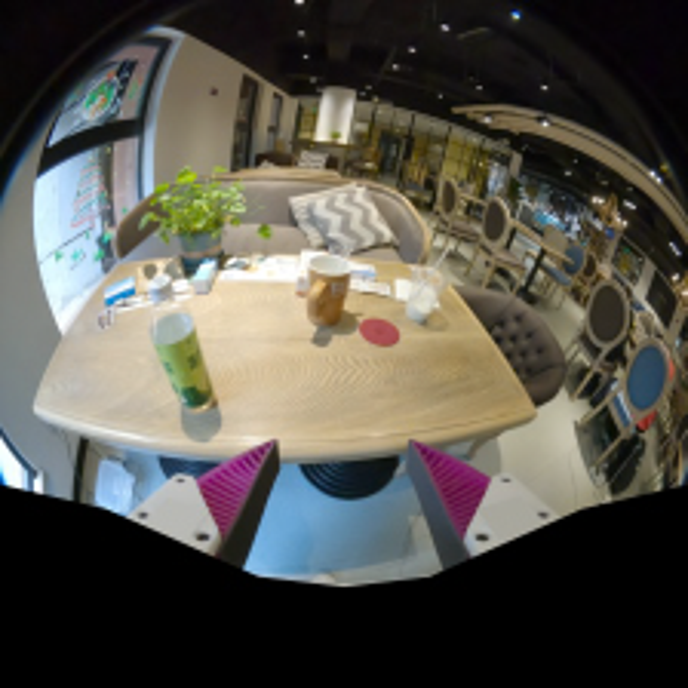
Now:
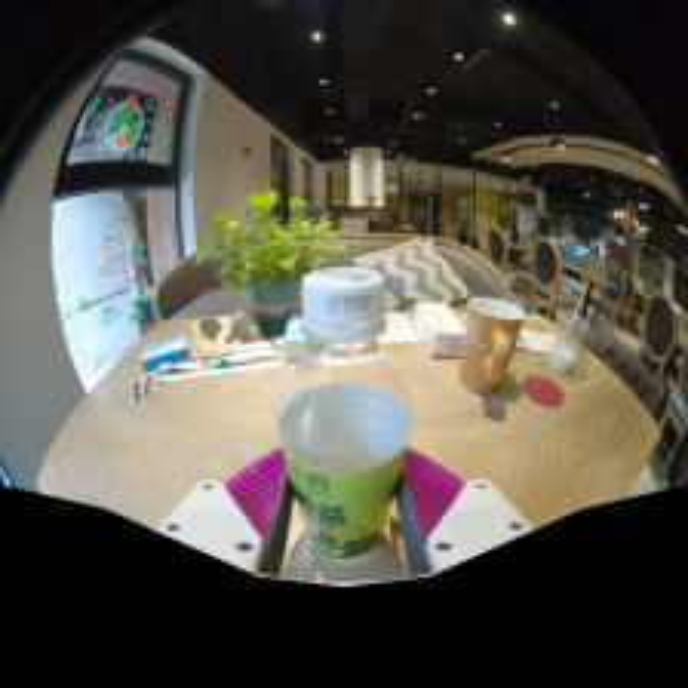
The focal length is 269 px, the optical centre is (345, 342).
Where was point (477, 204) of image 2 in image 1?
[448, 153]
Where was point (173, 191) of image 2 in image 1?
[137, 140]
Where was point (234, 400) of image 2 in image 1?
hidden
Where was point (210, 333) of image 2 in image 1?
[149, 275]
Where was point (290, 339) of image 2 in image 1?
[197, 278]
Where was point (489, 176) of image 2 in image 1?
[466, 131]
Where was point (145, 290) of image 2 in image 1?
[107, 231]
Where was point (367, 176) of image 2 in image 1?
[335, 115]
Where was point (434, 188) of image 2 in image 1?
[408, 132]
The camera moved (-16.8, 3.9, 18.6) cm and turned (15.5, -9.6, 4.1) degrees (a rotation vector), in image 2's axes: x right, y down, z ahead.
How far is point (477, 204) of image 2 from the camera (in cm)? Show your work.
In image 1: (448, 153)
Lens distortion: too large to triangulate
Depth by eye ≈ 545.6 cm
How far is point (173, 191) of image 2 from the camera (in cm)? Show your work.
In image 1: (137, 140)
Lens distortion: too large to triangulate
Depth by eye ≈ 135.6 cm
